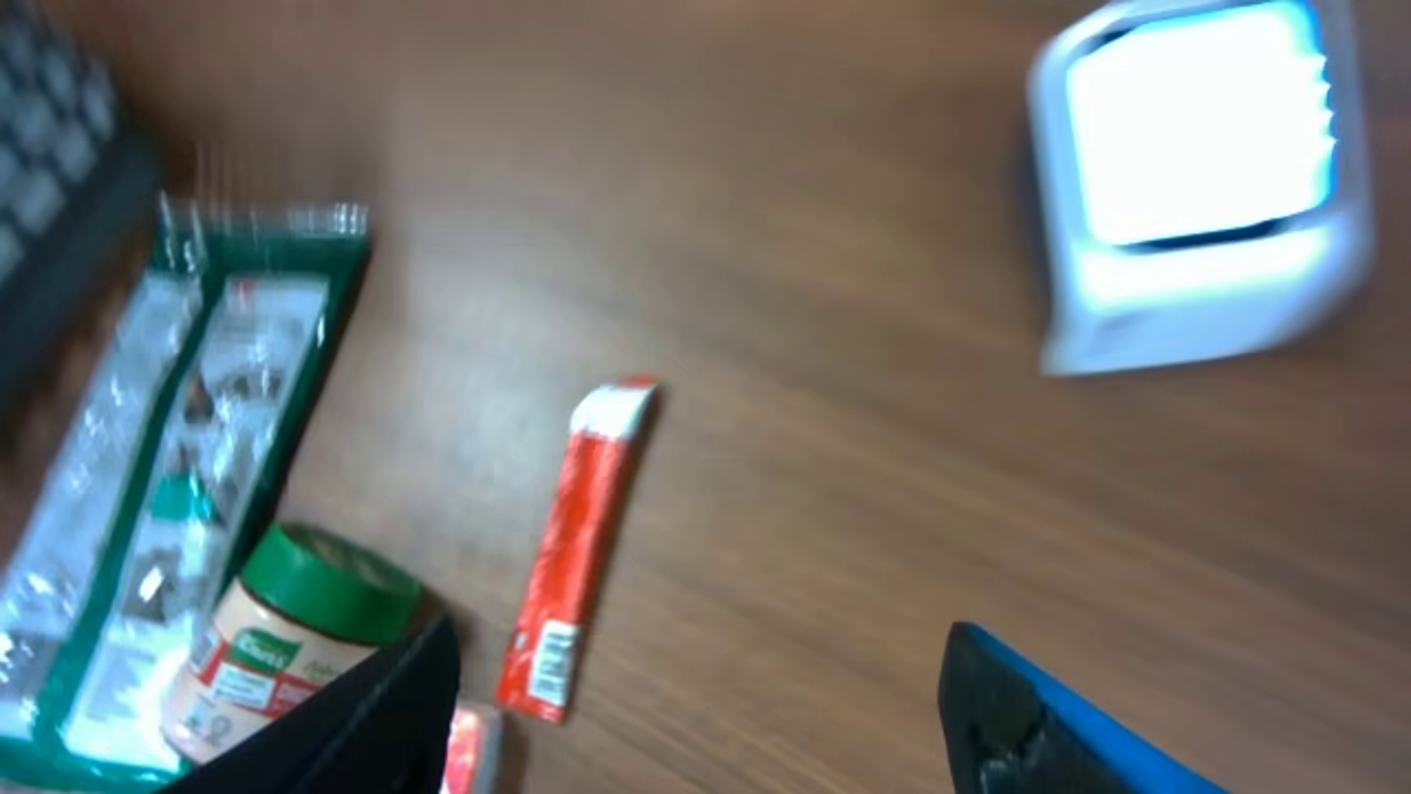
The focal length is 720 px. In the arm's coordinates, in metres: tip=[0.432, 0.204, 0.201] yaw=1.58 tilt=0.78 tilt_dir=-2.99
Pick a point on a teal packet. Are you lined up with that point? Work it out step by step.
Teal packet: pixel (168, 470)
Where the gripper would land, going straight down: (775, 652)
Error right in the image ≈ -0.297 m
Error up in the image ≈ 0.083 m
Image right, in the arm's axes = (cos(yaw), sin(yaw)) = (cos(1.58), sin(1.58)) = (-0.009, 1.000)
Image up, in the arm's axes = (-sin(yaw), cos(yaw)) = (-1.000, -0.009)
Move = error right × image right + error up × image up = -0.297 × (-0.009, 1.000) + 0.083 × (-1.000, -0.009) = (-0.080, -0.298) m
New position = tip + move = (0.432, 0.204) + (-0.080, -0.298) = (0.352, -0.094) m
Length of the move = √((-0.080)² + (-0.298)²) = 0.309 m
Lined up (within 0.02 m)? 0.309 ≥ 0.02, so no
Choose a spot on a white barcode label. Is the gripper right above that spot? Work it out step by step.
White barcode label: pixel (552, 673)
Where the gripper would land, going straight down: (775, 652)
Error right in the image ≈ -0.093 m
Error up in the image ≈ -0.008 m
Image right, in the arm's axes = (cos(yaw), sin(yaw)) = (cos(1.58), sin(1.58)) = (-0.009, 1.000)
Image up, in the arm's axes = (-sin(yaw), cos(yaw)) = (-1.000, -0.009)
Move = error right × image right + error up × image up = -0.093 × (-0.009, 1.000) + (-0.008) × (-1.000, -0.009) = (0.009, -0.093) m
New position = tip + move = (0.432, 0.204) + (0.009, -0.093) = (0.441, 0.111) m
Length of the move = √(0.009² + (-0.093)²) = 0.093 m
Lined up (within 0.02 m)? 0.093 ≥ 0.02, so no
